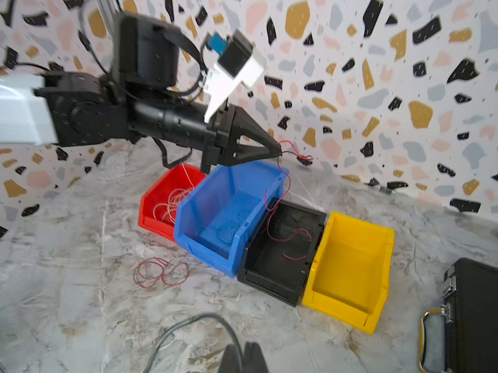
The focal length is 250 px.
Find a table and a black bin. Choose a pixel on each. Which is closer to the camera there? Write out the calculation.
Table: at (63, 301), depth ~ 52.2 cm
Black bin: at (272, 283), depth ~ 46.8 cm
Depths: 46.8 < 52.2
Answer: black bin
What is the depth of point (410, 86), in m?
0.507
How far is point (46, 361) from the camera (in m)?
0.449
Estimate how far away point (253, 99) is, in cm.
72.0
